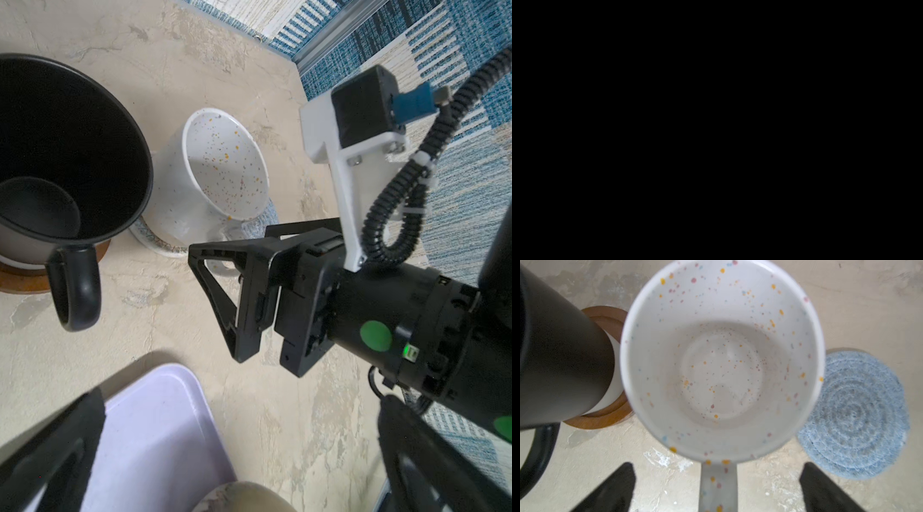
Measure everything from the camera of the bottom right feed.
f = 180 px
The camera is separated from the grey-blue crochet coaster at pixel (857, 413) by 174 mm.
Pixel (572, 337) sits 93 mm from the camera.
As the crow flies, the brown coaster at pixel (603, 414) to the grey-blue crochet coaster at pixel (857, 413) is 230 mm.
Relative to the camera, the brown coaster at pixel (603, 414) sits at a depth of 168 mm.
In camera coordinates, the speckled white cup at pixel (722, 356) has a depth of 174 mm.
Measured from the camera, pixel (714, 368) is 174 mm away.
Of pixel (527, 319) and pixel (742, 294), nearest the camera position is pixel (527, 319).
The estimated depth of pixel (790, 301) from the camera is 87 mm.
